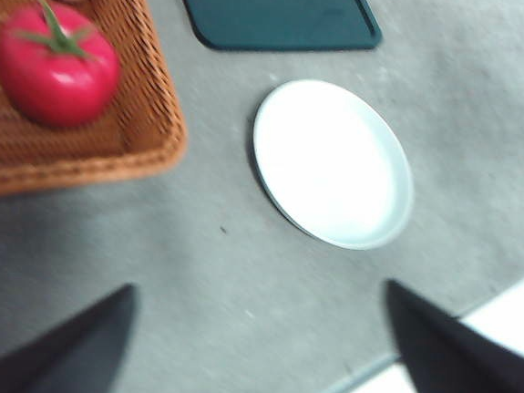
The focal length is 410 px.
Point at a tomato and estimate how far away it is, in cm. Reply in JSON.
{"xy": [56, 63], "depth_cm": 27.0}
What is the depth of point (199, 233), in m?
0.349
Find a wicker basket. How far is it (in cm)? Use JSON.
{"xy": [159, 110], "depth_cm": 31.3}
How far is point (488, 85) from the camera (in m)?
0.639
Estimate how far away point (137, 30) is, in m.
0.331
